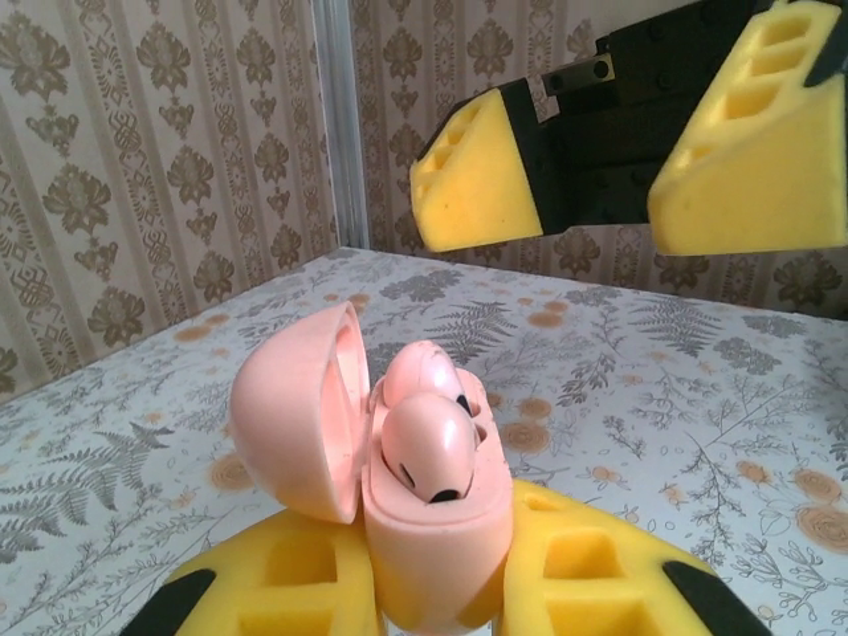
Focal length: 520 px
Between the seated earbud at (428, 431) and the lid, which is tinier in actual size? the seated earbud
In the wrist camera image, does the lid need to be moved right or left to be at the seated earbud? right
